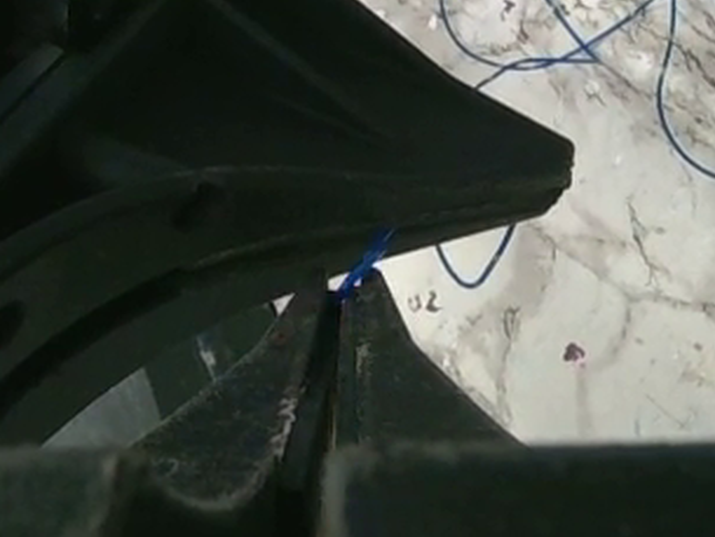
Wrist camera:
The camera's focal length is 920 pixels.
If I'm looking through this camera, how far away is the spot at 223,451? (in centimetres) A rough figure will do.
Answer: I'd say 8 cm.
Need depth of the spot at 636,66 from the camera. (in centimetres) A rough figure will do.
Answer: About 35 cm from the camera.
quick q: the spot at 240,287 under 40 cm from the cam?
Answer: Yep
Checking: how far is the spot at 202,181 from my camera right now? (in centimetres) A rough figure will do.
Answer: 13 cm or so.
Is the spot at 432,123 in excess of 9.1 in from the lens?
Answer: Nope
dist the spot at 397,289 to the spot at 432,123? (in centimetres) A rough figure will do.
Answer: It's about 28 cm.
